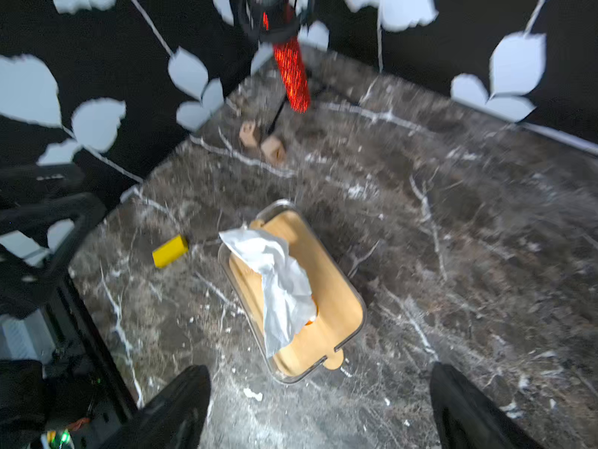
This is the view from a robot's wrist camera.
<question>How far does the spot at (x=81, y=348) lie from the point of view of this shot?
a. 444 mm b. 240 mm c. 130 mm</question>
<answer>a. 444 mm</answer>
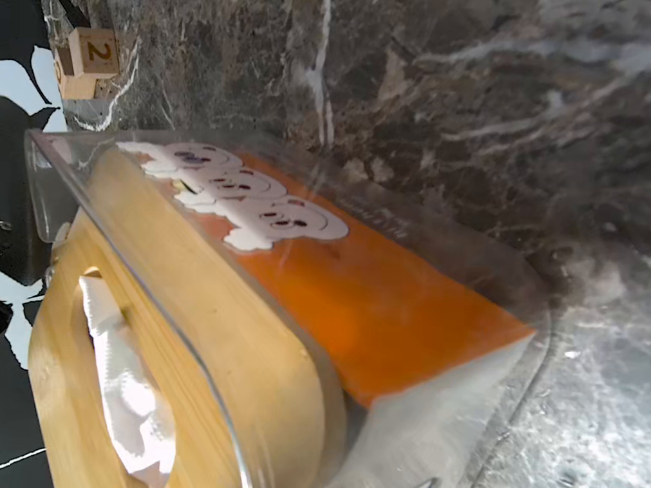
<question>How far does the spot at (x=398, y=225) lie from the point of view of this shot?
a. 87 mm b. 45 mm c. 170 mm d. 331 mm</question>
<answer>c. 170 mm</answer>
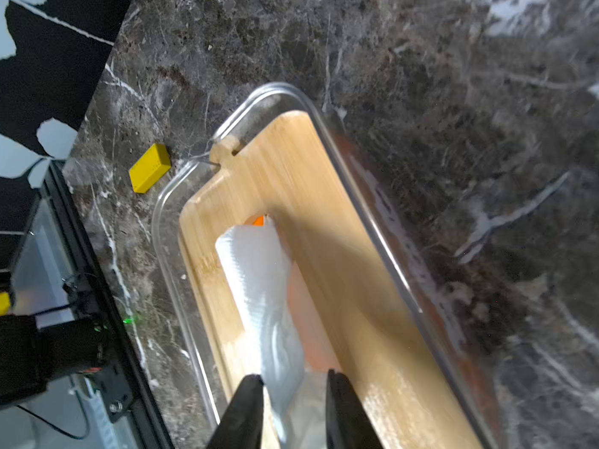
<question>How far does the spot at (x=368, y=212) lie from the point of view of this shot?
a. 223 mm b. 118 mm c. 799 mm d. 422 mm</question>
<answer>b. 118 mm</answer>
